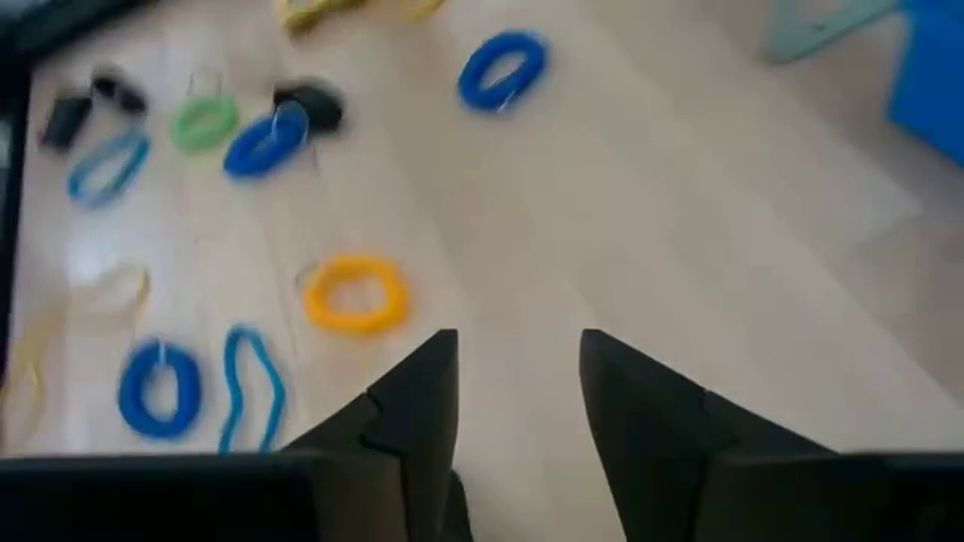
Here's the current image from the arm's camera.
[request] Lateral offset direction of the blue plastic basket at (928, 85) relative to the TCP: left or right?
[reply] right
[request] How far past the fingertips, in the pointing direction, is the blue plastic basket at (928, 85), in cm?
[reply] 10.8 cm
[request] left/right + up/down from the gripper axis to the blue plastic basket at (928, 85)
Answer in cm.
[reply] 16.5 cm to the right, then 5.6 cm up
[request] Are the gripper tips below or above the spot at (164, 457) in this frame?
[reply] above
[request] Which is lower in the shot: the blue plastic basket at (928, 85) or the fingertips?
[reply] the fingertips
